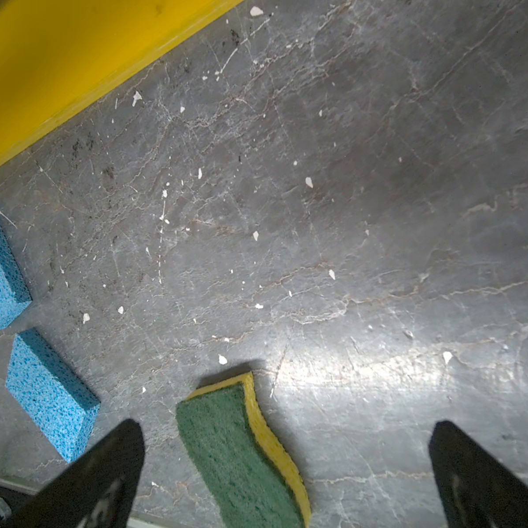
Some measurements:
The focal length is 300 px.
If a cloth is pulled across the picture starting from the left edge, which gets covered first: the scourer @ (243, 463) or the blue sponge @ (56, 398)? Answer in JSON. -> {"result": "the blue sponge"}
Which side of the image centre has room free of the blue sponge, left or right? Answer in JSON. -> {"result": "right"}
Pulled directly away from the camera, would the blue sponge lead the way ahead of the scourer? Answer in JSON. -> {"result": "yes"}
